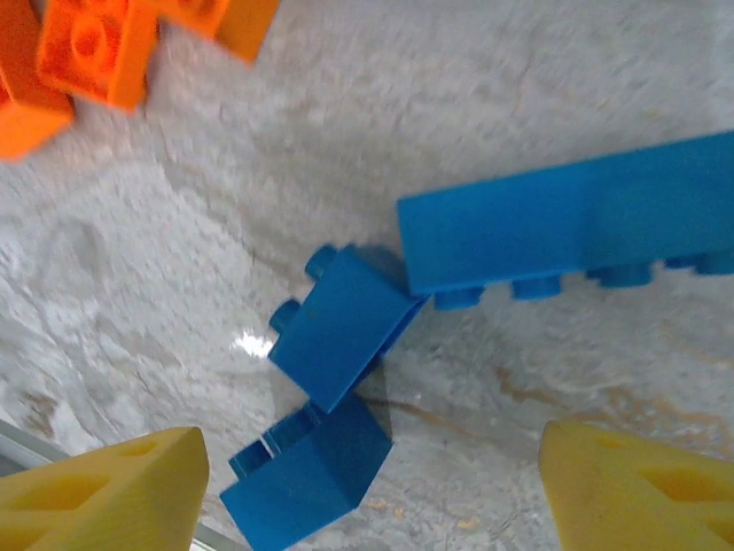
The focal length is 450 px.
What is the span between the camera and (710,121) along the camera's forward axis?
0.098m

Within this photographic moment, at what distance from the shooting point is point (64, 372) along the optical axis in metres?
0.163

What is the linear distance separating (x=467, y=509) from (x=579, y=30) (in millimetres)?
124

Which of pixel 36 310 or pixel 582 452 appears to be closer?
pixel 582 452

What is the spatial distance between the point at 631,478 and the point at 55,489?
8.9cm

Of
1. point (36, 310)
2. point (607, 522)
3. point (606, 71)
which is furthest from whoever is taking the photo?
point (36, 310)

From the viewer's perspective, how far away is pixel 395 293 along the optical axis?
9.0 cm

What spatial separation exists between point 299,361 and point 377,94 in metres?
0.073

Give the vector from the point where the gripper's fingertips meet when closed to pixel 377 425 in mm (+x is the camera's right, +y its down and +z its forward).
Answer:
(2, 7, 33)

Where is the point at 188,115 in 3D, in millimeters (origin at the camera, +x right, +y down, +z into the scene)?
(-56, -50, 138)

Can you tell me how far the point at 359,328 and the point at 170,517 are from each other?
0.158 feet

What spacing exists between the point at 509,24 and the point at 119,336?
153 millimetres

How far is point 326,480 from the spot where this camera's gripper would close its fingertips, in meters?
0.015

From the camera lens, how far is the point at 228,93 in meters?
0.133

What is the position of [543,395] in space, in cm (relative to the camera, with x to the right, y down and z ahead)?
(4.4, 3.0, 11.3)

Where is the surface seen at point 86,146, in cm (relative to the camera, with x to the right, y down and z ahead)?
(-9.6, -4.4, 15.1)

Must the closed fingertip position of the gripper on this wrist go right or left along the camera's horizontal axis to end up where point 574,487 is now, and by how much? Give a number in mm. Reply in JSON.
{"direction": "right", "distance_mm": 36}

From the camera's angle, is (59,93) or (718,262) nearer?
(718,262)

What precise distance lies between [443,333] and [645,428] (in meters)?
0.053

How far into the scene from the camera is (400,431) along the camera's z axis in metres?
0.125

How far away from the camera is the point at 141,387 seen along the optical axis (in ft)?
0.500

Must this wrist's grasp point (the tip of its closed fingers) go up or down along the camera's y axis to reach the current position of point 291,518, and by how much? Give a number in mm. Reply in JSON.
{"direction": "down", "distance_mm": 20}

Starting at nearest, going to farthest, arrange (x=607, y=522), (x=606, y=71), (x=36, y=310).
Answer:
(x=607, y=522) < (x=606, y=71) < (x=36, y=310)

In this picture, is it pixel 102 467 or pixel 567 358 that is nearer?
pixel 102 467

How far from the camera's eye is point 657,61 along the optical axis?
3.94 inches

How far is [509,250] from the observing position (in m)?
0.083

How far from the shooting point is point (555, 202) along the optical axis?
80mm
